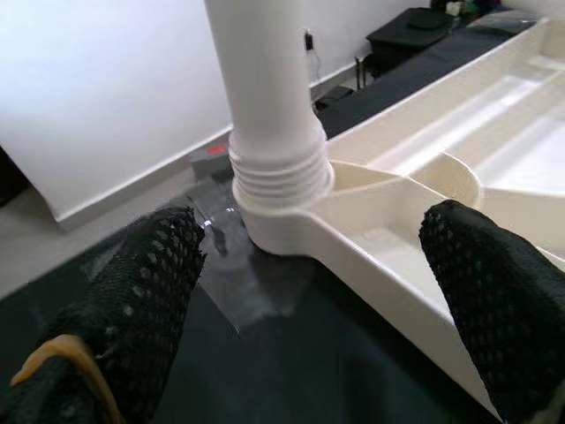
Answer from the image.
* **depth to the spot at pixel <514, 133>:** 9.9 inches
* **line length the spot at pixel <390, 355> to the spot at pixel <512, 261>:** 3.8 inches
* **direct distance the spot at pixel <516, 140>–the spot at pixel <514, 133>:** 0.2 inches
